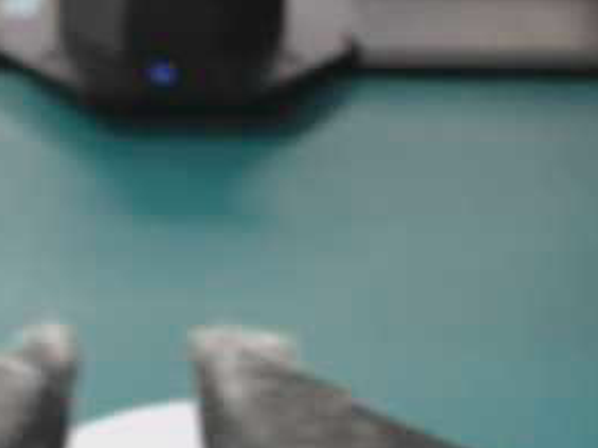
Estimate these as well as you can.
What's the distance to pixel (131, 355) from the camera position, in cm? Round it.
62
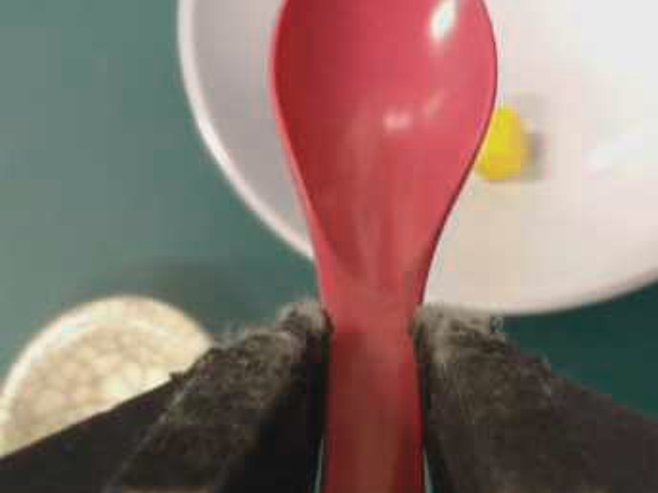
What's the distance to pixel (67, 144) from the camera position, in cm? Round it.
37
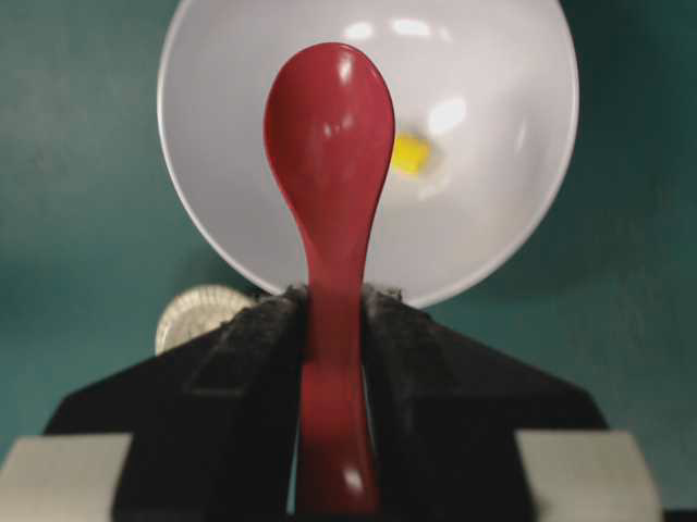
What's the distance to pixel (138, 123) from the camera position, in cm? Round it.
33
